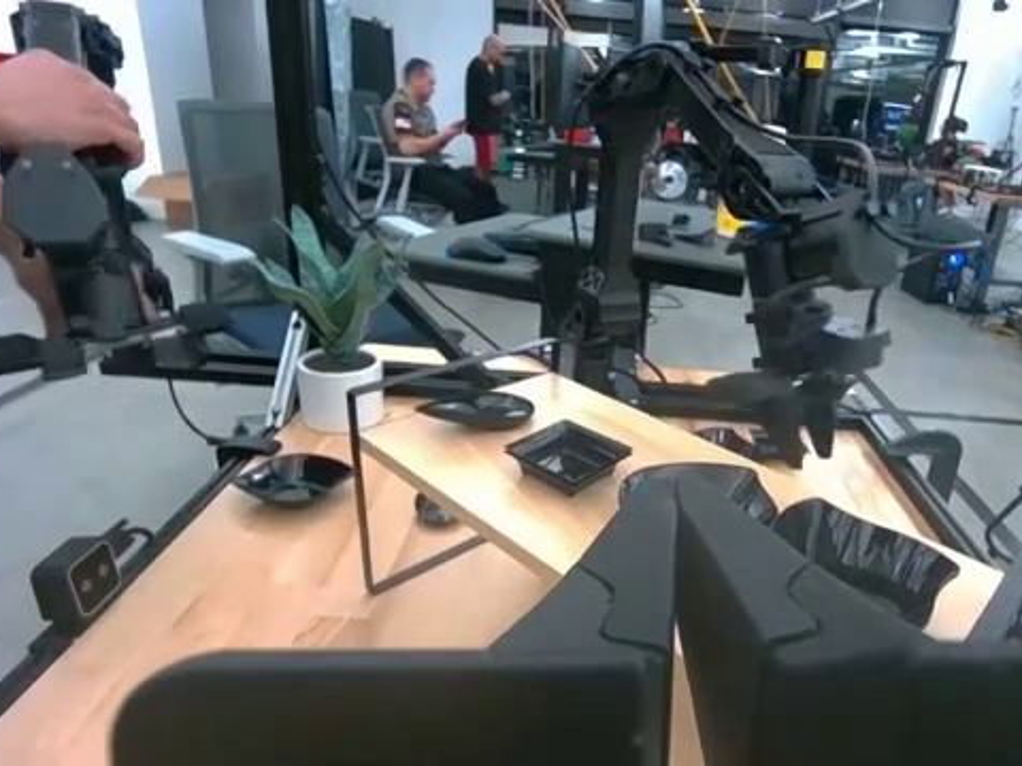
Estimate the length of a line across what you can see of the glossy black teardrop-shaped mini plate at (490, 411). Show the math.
Actual size ≈ 8.2 cm
Opposite edges: (420, 411), (533, 411)
Size in the image = 533 - 420 = 113 px
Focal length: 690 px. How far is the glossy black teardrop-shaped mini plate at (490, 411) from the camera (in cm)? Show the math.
Distance from the camera = focal length × actual size / size in the image = 690 × 8.2 / 113 = 50.1 cm
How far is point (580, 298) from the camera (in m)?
0.864
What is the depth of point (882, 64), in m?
4.510
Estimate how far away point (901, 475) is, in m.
0.794
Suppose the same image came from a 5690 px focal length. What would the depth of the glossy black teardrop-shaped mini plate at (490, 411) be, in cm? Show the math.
Distance from the camera = focal length × actual size / size in the image = 5690 × 8.2 / 113 = 412.9 cm
